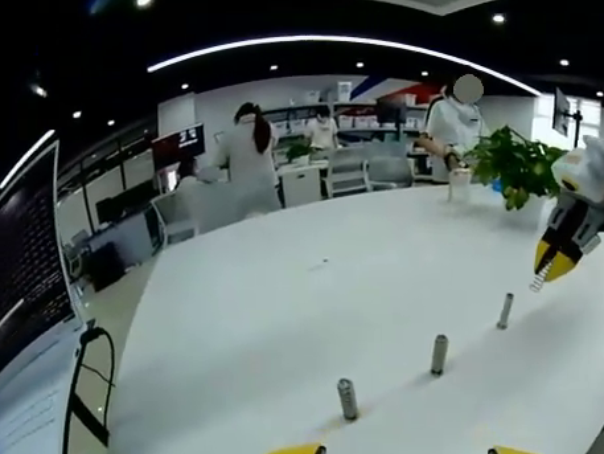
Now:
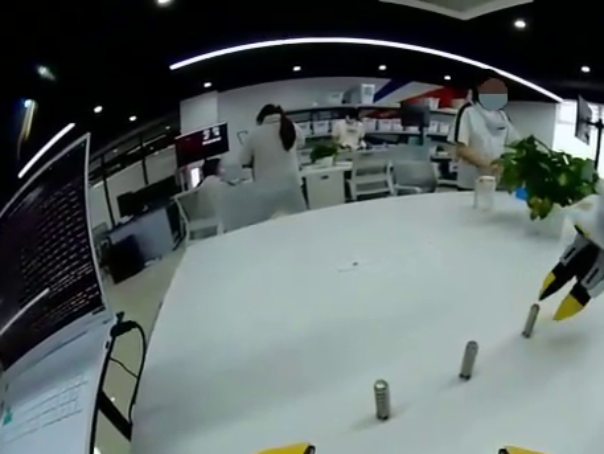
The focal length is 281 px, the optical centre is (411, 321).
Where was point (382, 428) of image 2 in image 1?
[350, 428]
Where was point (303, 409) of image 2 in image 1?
[272, 411]
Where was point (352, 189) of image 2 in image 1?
[328, 187]
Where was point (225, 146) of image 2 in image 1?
[201, 147]
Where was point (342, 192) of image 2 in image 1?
[318, 190]
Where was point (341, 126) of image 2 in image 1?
[313, 125]
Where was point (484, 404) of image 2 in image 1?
[458, 399]
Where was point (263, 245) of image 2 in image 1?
[236, 246]
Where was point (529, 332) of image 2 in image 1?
[504, 323]
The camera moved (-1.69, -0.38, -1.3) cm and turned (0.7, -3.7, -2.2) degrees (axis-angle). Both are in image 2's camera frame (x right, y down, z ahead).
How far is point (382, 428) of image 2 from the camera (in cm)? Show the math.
Match in image 1: (350, 428)
Lens distortion: too large to triangulate
Depth ≈ 29.6 cm
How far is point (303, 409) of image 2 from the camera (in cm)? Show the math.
Match in image 1: (272, 411)
Lens distortion: too large to triangulate
Depth ≈ 30.9 cm
